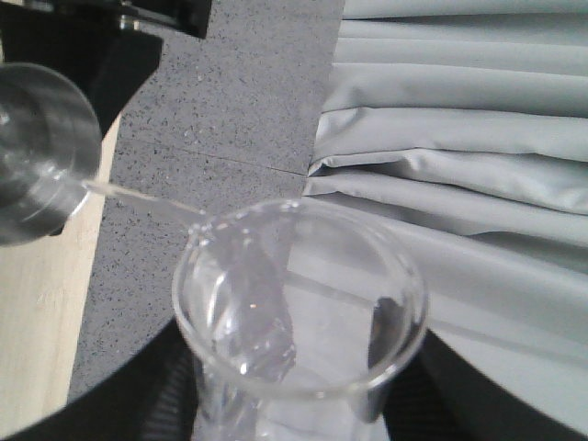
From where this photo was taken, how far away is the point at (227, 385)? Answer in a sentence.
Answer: The distance from the camera to the point at (227, 385) is 11.3 cm.
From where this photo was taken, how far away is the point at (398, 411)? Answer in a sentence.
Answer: The distance from the camera to the point at (398, 411) is 9.8 cm.
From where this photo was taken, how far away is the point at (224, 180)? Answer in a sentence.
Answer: The distance from the camera to the point at (224, 180) is 43.1 cm.
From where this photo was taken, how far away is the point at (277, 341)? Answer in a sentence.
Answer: The distance from the camera to the point at (277, 341) is 12.5 cm.
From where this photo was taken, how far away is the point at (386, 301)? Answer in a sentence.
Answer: The distance from the camera to the point at (386, 301) is 11.9 cm.
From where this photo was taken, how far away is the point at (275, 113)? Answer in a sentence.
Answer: The distance from the camera to the point at (275, 113) is 48.1 cm.
